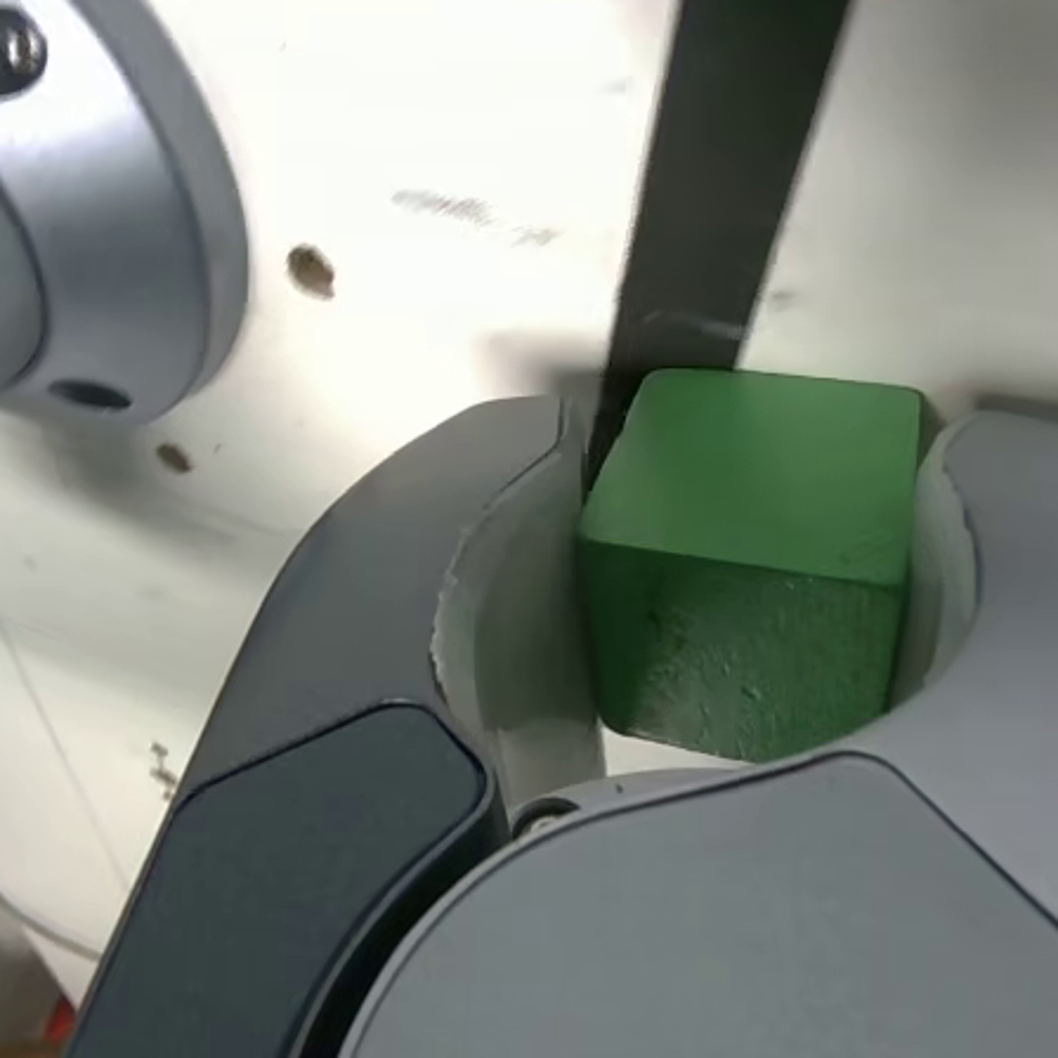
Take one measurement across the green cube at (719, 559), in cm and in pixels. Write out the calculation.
Actual size ~ 3.8 cm
Endpoints: (580, 541), (907, 585)
Size in pixels = sqrt((907 - 580)**2 + (585 - 541)**2) = 330 px
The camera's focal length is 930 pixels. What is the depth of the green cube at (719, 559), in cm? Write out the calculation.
Depth = focal length * actual size / size in pixels = 930 * 3.8 / 330 = 10.7 cm
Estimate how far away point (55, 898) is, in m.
0.499
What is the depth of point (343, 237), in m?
0.147
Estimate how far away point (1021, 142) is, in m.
0.106
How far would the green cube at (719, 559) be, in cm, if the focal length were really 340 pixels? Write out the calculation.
Depth = focal length * actual size / size in pixels = 340 * 3.8 / 330 = 3.9 cm
